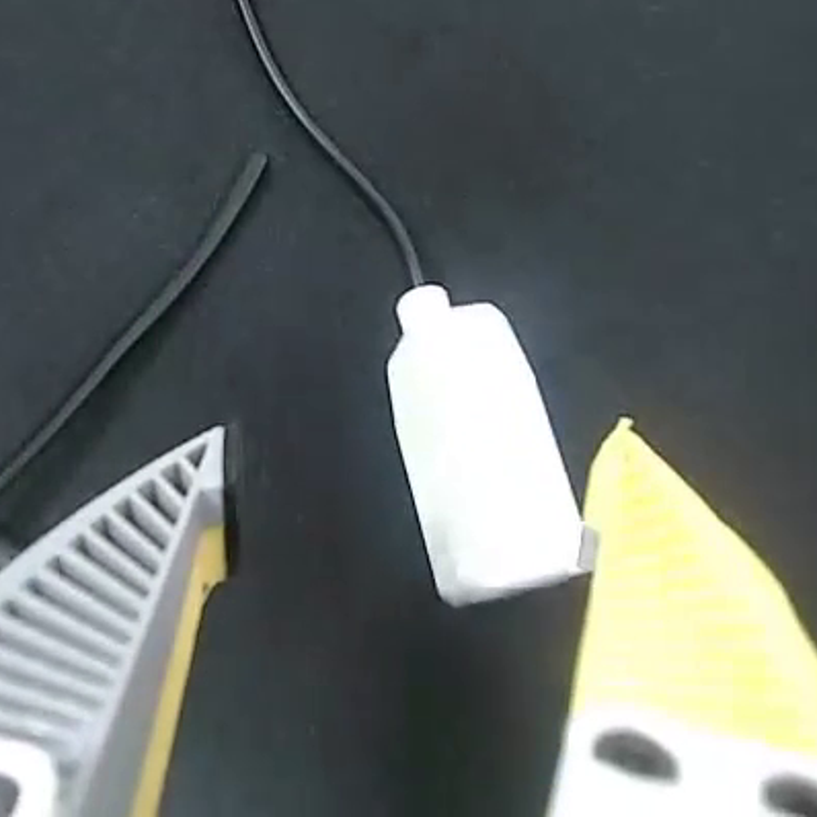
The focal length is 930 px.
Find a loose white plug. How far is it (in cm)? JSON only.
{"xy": [477, 448], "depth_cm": 16.4}
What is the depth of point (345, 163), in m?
0.20
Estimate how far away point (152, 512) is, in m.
0.11
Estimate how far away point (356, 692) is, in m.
0.17
